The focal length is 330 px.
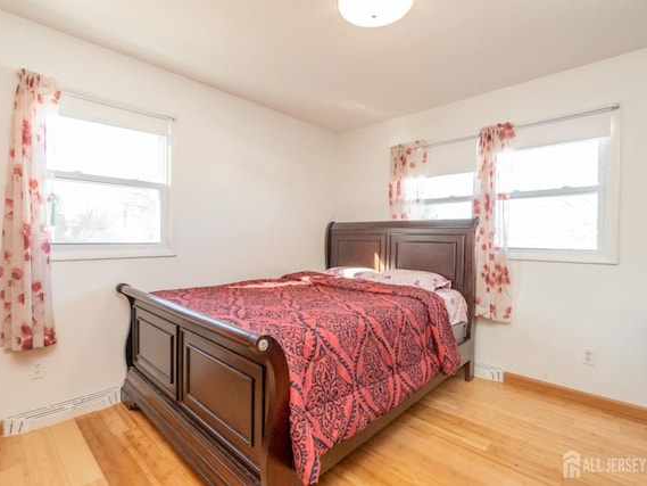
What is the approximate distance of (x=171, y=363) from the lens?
192 centimetres

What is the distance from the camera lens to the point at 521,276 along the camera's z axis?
2.81 m

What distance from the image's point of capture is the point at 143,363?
2242 millimetres

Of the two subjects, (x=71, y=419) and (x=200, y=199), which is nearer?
(x=71, y=419)

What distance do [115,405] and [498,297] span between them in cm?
313

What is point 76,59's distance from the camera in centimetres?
222

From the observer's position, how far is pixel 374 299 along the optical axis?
7.62ft

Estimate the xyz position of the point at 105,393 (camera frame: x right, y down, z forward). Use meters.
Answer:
(-1.58, 1.08, 2.35)

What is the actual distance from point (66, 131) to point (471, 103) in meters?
3.31

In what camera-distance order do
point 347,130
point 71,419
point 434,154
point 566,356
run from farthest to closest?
1. point 347,130
2. point 434,154
3. point 566,356
4. point 71,419

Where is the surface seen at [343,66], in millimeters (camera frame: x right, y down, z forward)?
(157, -1362, 2539)

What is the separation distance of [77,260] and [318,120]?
270cm

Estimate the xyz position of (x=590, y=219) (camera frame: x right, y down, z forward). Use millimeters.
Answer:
(2056, -184, 2554)

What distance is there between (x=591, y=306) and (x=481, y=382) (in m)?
1.04

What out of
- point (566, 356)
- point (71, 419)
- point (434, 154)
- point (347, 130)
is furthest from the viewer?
point (347, 130)

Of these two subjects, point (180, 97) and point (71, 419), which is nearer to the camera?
point (71, 419)

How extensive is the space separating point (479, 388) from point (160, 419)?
240cm

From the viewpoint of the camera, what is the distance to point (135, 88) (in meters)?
2.50

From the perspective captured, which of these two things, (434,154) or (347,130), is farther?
(347,130)

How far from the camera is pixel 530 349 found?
2.76 meters

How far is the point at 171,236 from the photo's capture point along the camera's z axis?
2705 millimetres

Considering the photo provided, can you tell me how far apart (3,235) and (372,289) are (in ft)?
7.98

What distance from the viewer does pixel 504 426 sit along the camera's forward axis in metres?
2.16
